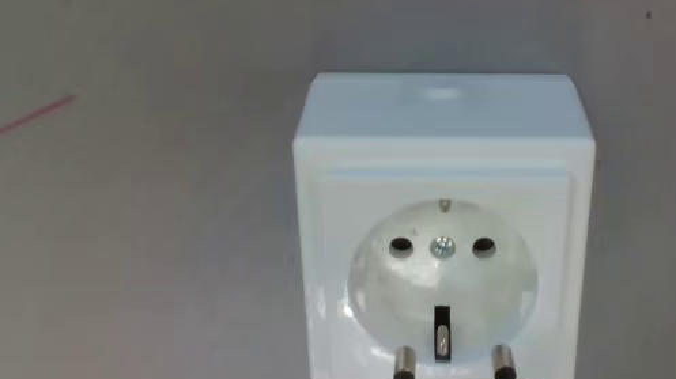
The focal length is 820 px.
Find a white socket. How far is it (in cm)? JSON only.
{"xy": [442, 185], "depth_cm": 16.2}
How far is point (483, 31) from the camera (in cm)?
20.0
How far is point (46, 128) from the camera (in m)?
0.209
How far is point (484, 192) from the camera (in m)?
0.163
